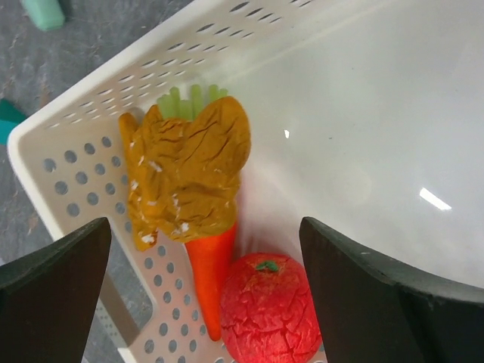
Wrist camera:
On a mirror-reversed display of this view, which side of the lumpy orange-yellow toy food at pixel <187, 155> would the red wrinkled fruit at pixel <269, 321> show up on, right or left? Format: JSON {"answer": "left"}
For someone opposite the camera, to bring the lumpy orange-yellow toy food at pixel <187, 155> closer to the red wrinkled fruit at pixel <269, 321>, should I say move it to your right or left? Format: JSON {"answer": "left"}
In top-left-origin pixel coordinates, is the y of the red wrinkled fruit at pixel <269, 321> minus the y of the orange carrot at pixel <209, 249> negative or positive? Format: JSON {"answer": "positive"}
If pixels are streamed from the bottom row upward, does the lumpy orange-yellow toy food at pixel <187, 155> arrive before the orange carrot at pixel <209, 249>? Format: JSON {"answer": "no"}
